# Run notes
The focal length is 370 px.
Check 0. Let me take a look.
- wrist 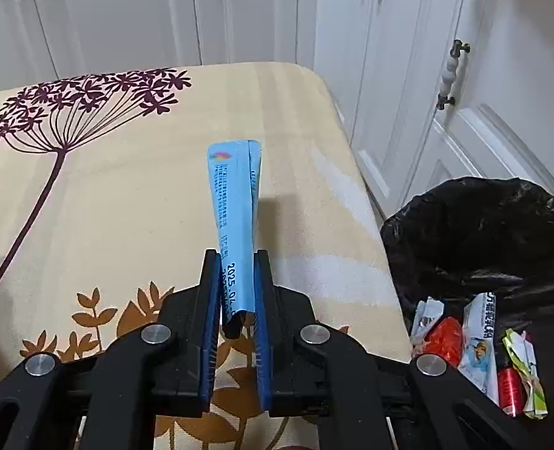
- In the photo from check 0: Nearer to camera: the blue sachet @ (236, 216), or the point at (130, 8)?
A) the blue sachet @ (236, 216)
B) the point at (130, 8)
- A
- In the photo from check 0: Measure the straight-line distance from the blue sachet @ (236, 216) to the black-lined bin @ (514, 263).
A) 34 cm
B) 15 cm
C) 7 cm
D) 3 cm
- A
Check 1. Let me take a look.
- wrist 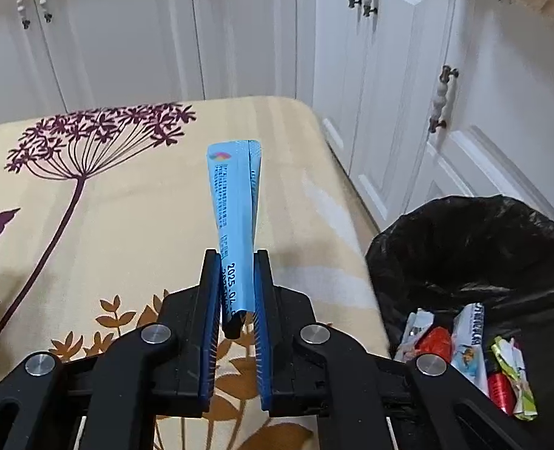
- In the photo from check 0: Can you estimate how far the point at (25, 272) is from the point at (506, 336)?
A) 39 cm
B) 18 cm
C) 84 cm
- A
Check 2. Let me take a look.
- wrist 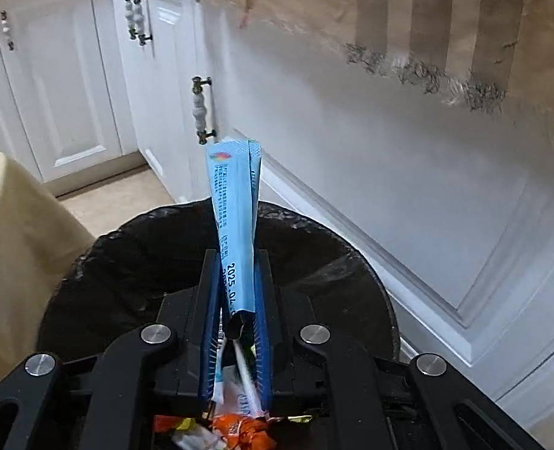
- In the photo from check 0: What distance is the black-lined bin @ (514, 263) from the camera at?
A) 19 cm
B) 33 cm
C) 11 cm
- B
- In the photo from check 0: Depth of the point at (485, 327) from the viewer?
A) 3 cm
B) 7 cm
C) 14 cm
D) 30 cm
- D
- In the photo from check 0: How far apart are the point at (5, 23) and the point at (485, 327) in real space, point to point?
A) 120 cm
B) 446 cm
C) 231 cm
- A
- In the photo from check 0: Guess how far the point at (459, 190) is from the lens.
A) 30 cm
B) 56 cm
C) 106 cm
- A
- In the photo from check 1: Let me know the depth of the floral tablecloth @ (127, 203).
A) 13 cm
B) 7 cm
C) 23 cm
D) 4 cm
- C
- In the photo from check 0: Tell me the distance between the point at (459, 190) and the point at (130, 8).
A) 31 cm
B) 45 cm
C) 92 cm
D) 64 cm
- C
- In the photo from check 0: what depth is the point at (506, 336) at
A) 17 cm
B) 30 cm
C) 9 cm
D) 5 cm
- B
